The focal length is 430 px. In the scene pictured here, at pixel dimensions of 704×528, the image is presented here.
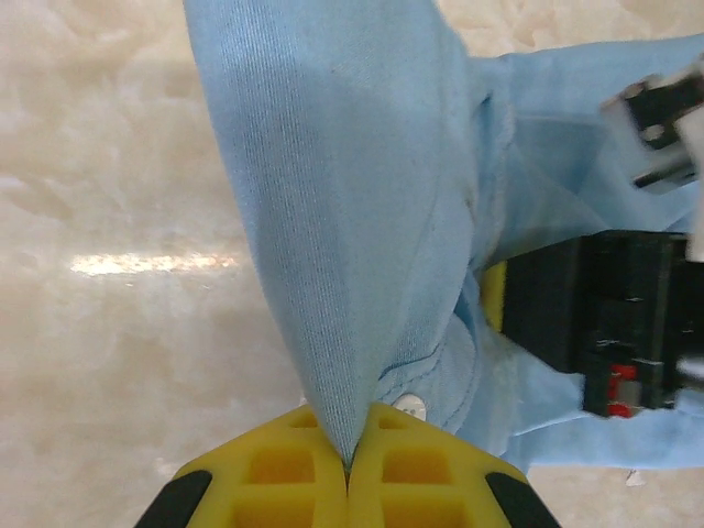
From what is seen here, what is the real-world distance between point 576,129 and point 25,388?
30.8 cm

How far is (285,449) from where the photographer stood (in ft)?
0.24

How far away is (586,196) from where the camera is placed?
0.23 meters

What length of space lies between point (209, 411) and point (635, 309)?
19.8 cm

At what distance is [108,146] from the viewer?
0.21 meters

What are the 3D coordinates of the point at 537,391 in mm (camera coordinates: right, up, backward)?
(100, -64, -224)

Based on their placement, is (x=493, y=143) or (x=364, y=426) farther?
(x=493, y=143)

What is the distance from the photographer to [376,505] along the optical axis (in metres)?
0.06

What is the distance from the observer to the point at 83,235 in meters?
0.21

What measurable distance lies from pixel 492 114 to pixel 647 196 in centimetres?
8.9

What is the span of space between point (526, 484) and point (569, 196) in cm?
20.1

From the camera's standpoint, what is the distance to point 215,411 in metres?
0.23

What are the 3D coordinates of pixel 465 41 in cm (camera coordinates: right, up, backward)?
(6.8, 12.6, -23.9)

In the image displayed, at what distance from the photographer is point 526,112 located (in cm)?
22.8

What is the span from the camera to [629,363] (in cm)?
14.8

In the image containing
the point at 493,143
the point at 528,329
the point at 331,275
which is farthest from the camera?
the point at 493,143

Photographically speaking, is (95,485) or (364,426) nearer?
(364,426)
